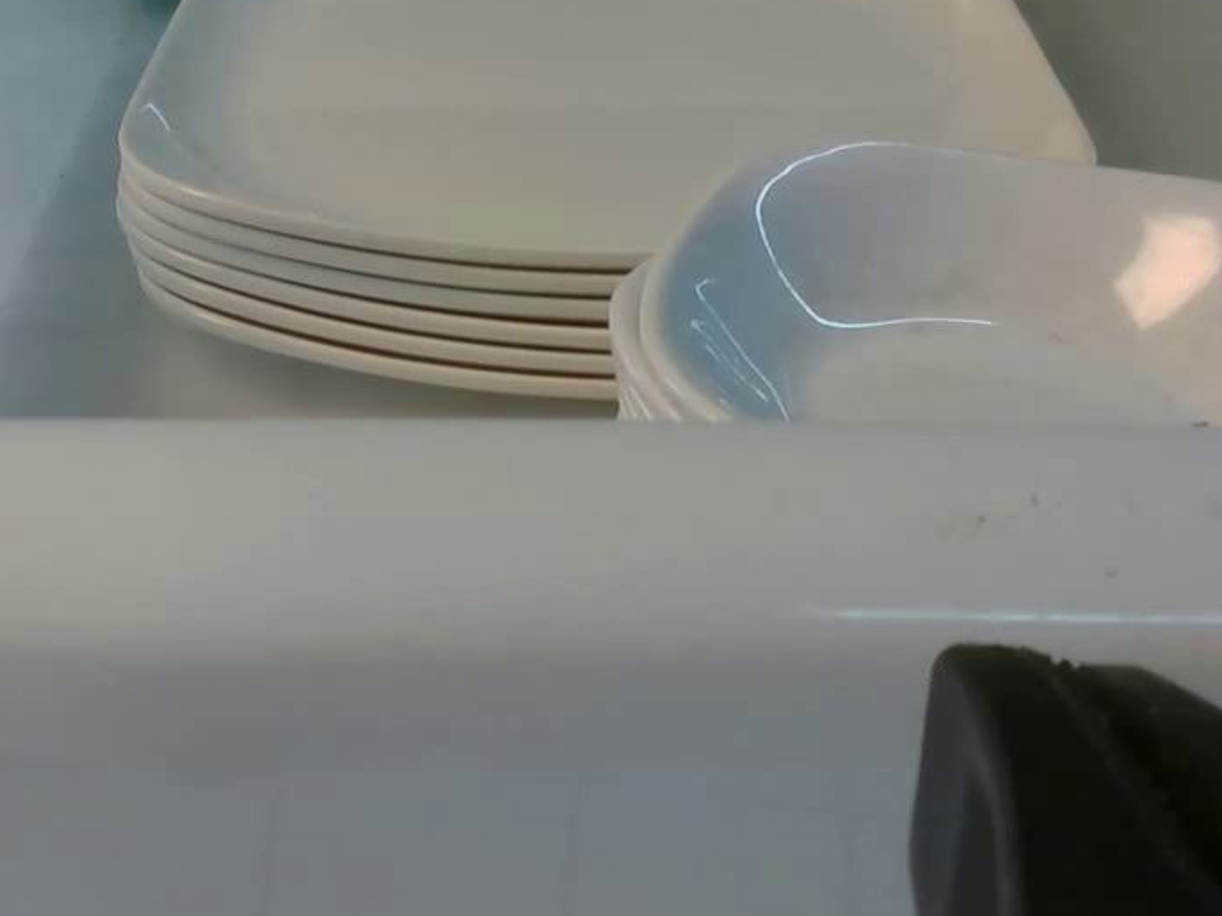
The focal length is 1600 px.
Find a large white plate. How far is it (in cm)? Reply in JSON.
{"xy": [470, 75], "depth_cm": 46.8}
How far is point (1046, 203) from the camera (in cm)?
31.3
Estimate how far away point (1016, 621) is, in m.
0.124
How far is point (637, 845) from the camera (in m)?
0.145
